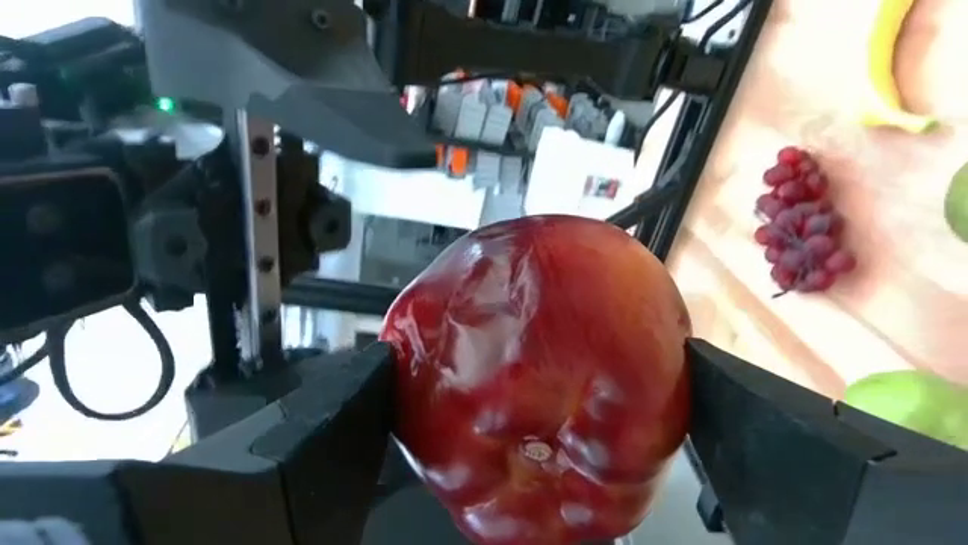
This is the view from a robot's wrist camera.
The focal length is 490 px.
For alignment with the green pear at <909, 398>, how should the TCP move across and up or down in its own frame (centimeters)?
You'd move 22.5 cm to the right and 10.3 cm down.
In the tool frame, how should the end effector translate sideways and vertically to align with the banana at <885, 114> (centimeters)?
The in-plane displacement from the gripper axis to the banana at <885, 114> amounts to 27.2 cm to the right and 4.2 cm up.
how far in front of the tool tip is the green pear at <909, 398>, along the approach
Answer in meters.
Still 0.132 m.
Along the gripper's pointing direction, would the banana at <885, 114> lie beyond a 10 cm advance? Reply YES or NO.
YES
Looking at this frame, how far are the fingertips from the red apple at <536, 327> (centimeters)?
roughly 2.3 cm
